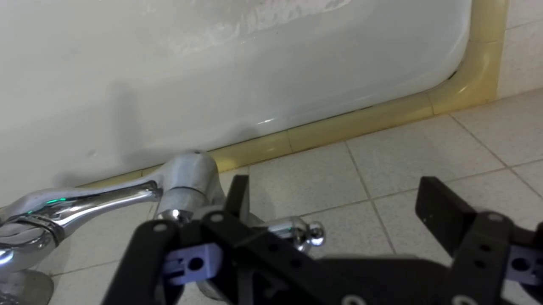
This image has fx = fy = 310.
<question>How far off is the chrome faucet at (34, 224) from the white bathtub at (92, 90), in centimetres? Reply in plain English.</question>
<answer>~18 centimetres</answer>
